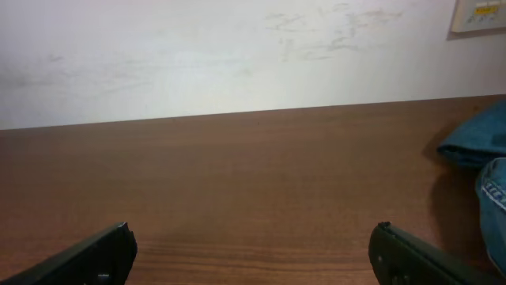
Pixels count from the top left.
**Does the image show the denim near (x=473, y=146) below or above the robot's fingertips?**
Above.

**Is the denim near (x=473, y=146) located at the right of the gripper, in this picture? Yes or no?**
Yes.

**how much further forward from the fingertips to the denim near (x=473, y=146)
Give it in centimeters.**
22.8 centimetres.

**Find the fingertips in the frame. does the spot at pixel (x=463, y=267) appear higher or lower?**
Lower.

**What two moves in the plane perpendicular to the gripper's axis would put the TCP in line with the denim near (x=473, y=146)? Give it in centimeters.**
28.7 centimetres right, then 7.1 centimetres down.

